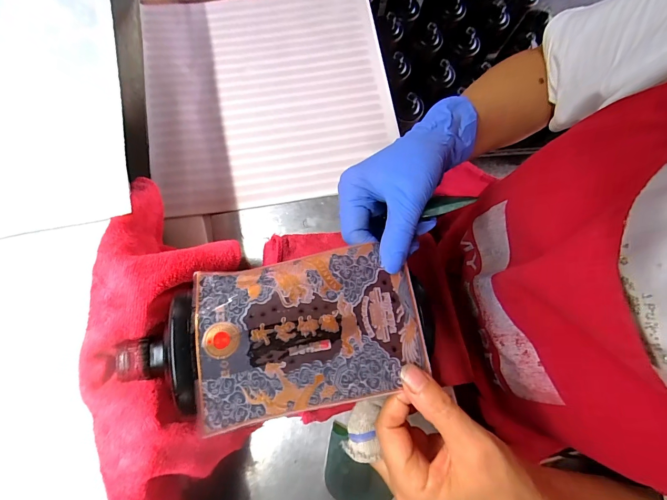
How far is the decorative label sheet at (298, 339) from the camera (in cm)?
21.0
